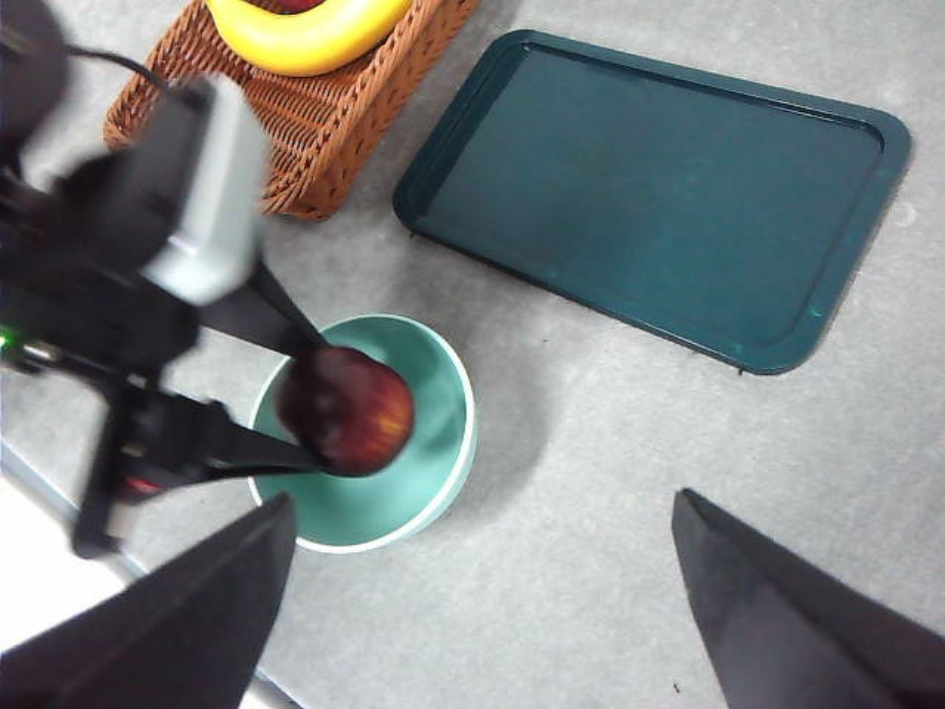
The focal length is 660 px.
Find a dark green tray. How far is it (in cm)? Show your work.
Location: (700, 206)
Edges: (457, 95), (856, 258)
Apparent span = √((856 − 457)² + (258 − 95)²) = 431 px
Physical span ≈ 26.7 cm
Distance = focal length × physical span / apparent span = 660 × 26.7 / 431 = 40.9 cm
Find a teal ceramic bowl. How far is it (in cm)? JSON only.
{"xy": [349, 516], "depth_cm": 34.9}
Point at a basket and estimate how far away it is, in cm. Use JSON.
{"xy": [322, 161], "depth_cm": 39.1}
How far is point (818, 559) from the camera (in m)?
0.30
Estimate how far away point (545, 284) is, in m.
0.38
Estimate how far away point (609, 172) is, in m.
0.40
